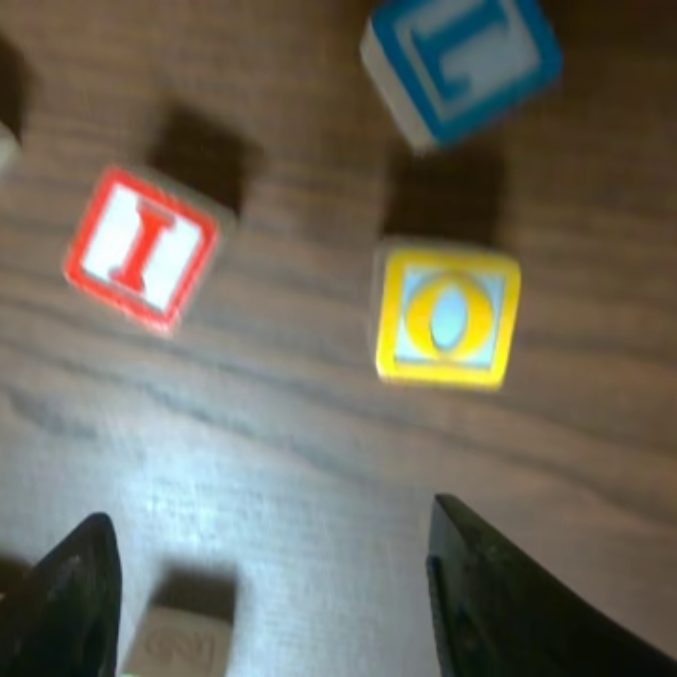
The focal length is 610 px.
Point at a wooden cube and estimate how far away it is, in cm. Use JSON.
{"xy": [181, 640], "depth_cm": 18.9}
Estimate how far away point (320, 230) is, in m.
0.167
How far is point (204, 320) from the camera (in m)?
0.176
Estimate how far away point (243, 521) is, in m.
0.191
